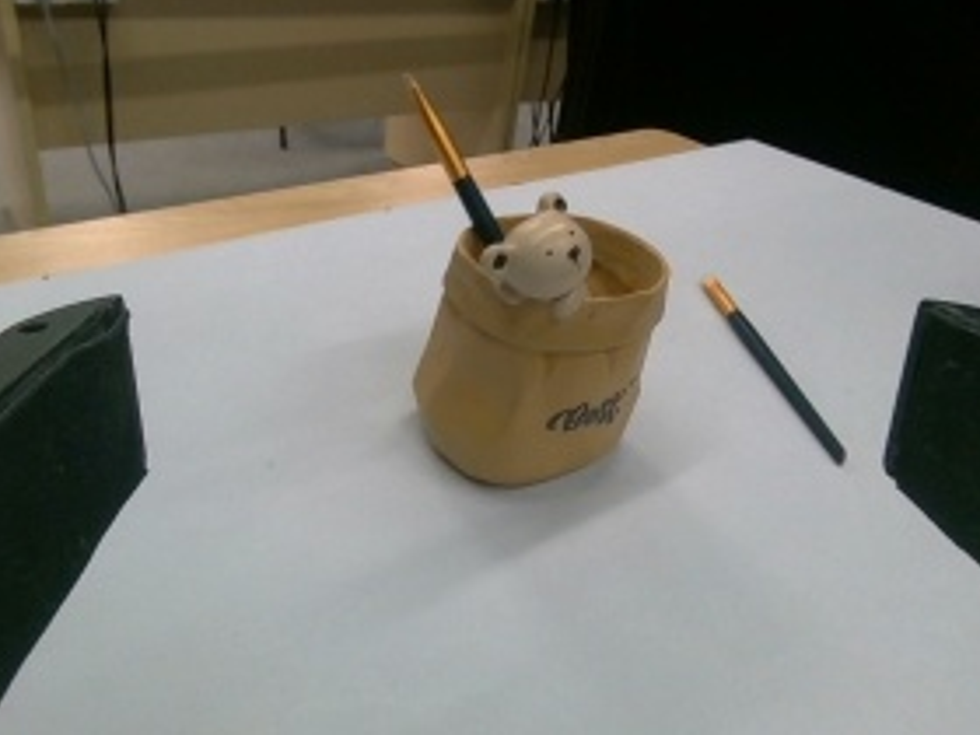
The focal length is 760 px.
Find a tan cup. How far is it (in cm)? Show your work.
Location: (523, 376)
Opposite edges: (436, 319), (640, 382)
Apparent size = √((640 - 436)² + (382 - 319)²) = 214 px
True size ≈ 7.6 cm
Distance from the camera = focal length × true size / apparent size = 760 × 7.6 / 214 = 27.0 cm
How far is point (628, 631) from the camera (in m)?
0.228
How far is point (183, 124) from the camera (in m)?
1.587
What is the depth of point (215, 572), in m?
0.233
